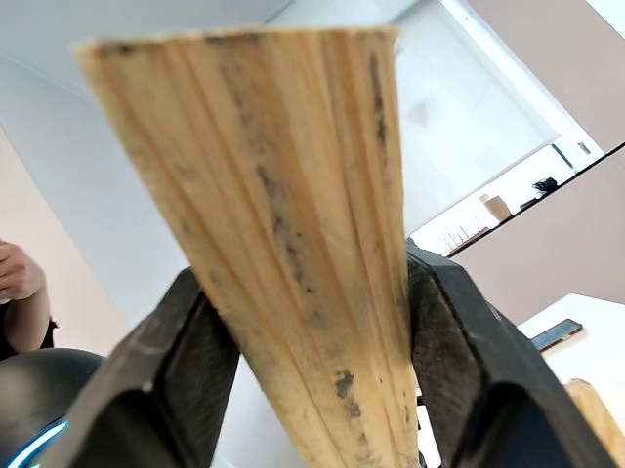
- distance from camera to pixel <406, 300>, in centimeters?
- 7 centimeters
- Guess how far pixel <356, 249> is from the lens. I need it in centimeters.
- 6 centimeters
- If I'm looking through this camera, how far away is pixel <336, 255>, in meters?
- 0.06 meters
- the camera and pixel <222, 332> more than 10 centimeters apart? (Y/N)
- N
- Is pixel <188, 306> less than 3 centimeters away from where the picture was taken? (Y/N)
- N
